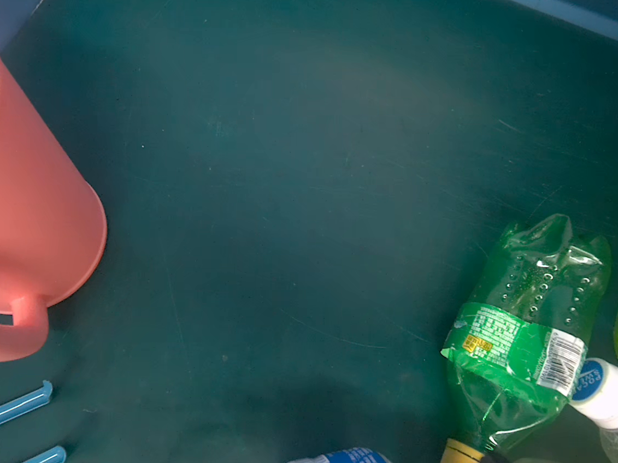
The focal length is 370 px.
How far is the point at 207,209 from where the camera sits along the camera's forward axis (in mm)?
248

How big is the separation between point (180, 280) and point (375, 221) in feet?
0.456

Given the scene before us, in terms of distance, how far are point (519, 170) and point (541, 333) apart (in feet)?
0.454

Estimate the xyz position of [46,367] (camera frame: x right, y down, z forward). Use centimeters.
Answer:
(-15.1, 7.3, 19.4)

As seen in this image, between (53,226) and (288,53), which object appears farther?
(288,53)

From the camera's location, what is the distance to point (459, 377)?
215 millimetres

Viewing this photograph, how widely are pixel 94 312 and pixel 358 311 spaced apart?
0.165m

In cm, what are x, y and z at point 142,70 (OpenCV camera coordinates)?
(-12.8, -11.3, 28.3)

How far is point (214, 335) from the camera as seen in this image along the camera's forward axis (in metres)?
0.218

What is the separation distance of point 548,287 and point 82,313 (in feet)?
0.900

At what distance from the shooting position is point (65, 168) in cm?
17.7

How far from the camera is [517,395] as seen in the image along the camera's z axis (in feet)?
0.672

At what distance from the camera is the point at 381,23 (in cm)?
34.0

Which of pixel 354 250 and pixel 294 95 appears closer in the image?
pixel 354 250

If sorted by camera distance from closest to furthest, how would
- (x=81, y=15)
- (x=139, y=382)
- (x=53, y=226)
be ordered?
(x=53, y=226)
(x=139, y=382)
(x=81, y=15)

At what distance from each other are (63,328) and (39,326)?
2.7cm

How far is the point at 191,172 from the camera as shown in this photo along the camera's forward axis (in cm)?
25.7

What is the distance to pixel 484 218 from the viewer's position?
28.3cm

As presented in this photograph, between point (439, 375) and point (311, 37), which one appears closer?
point (439, 375)

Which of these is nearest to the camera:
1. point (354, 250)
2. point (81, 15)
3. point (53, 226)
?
point (53, 226)

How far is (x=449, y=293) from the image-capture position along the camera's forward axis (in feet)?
0.839

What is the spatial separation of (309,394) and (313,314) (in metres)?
0.045

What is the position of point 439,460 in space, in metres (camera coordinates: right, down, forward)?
(0.077, 0.128, 0.215)
